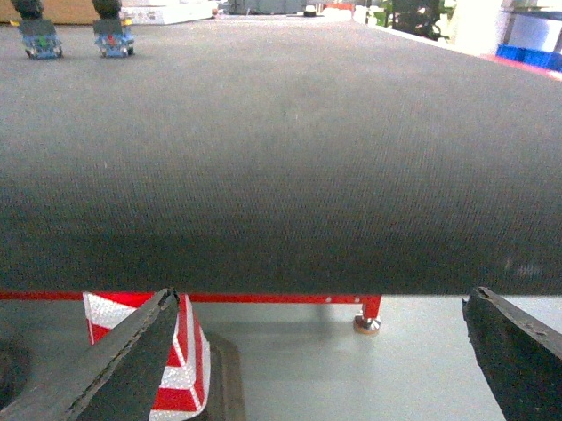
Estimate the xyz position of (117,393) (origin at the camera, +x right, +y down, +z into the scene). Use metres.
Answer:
(-0.033, 0.037, 0.071)

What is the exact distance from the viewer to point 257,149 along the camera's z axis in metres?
0.18

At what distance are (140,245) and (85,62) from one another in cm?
33.2

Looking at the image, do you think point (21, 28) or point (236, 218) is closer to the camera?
point (236, 218)

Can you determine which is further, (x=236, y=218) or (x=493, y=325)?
(x=236, y=218)

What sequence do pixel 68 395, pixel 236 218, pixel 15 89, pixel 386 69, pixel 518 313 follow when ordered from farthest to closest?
pixel 386 69, pixel 15 89, pixel 236 218, pixel 518 313, pixel 68 395

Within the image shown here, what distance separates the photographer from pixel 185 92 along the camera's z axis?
0.27 meters

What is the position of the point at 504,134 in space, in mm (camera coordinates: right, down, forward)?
(126, -43, 200)

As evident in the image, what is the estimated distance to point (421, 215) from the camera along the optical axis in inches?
6.10

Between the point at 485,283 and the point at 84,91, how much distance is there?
297mm

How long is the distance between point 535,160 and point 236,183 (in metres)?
0.15

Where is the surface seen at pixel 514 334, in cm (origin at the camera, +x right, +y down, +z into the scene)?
(5.4, 2.9, 8.1)

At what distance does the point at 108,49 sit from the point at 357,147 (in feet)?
1.17

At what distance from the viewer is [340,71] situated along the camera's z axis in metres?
0.36

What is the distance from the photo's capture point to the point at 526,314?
8.7 centimetres

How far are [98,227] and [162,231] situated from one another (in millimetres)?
28

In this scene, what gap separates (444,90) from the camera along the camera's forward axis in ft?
0.97

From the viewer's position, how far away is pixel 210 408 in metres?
0.80

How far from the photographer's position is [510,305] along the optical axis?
9.0cm

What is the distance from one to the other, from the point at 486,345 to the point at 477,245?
7.4 centimetres

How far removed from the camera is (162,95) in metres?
0.27

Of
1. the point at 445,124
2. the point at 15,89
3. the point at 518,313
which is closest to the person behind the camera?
the point at 518,313

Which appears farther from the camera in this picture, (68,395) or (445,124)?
(445,124)
